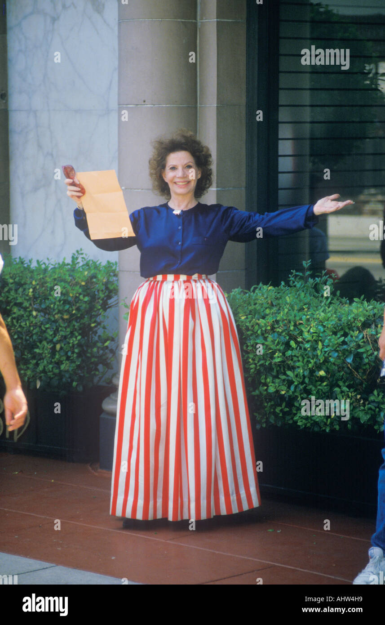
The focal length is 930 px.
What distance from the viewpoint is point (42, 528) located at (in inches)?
205

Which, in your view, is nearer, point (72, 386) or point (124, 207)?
point (124, 207)

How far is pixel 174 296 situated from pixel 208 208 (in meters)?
0.55

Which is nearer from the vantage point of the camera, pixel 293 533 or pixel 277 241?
pixel 293 533

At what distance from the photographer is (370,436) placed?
5.21m

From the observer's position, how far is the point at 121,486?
5.21 m

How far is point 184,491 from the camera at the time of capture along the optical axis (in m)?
5.15

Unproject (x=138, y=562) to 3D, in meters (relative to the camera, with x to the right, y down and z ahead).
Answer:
(-0.27, 1.24, 4.61)

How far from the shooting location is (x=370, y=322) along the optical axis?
5.13 metres

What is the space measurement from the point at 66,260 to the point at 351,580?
4237 mm

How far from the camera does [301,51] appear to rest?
21.1 ft

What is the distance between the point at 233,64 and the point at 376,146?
116cm

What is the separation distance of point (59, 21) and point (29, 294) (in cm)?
241

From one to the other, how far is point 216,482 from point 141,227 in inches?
58.1

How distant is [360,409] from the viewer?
5102mm

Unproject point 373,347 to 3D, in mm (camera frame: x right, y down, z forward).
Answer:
(970, 189, 5012)

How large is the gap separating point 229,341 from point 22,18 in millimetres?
4086

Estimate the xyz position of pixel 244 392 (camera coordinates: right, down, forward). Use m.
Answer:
(0.29, 0.45, 5.24)

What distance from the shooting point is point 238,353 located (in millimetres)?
5258

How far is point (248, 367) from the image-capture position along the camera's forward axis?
5.56m

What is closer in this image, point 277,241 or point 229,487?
point 229,487
